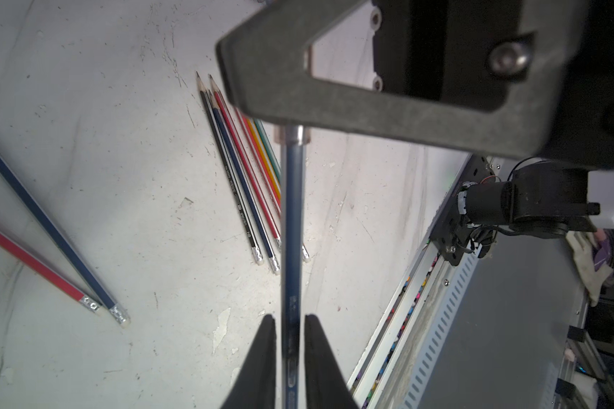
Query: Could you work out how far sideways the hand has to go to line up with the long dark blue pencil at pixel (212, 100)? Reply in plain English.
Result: Roughly 0.080 m to the left for the long dark blue pencil at pixel (212, 100).
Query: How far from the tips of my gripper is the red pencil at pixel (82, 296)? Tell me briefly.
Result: Around 0.188 m, I'd say.
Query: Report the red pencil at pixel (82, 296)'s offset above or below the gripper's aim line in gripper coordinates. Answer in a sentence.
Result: In the gripper's own frame, the vertical correction needed to align with the red pencil at pixel (82, 296) is 0.063 m down.
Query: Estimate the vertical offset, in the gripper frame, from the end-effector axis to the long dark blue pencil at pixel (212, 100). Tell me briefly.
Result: Approximately 0.056 m up.
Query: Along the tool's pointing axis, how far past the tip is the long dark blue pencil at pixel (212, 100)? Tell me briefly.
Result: About 0.187 m.
